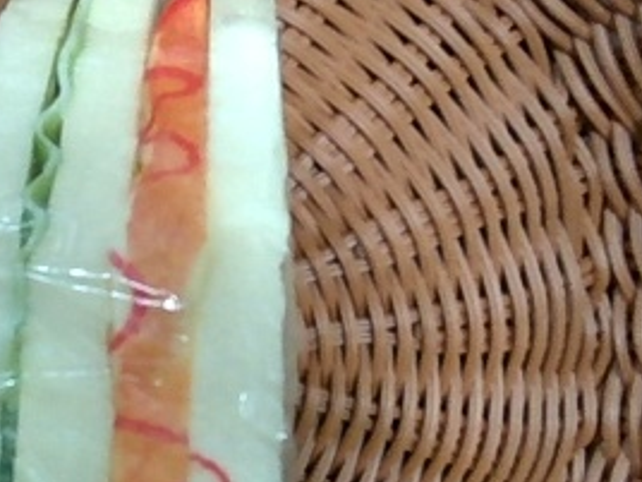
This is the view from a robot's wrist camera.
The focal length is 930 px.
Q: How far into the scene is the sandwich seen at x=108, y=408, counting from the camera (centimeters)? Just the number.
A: 11.8
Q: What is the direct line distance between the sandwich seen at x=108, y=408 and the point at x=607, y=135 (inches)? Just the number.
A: 4.7
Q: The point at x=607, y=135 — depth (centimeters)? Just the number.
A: 19.4
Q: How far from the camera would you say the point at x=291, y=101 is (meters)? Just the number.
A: 0.183
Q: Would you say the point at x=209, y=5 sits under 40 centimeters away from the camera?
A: yes
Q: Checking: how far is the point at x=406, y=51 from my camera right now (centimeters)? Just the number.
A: 18.5
